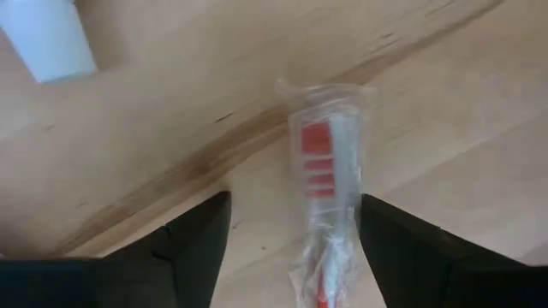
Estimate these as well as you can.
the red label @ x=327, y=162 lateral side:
Right
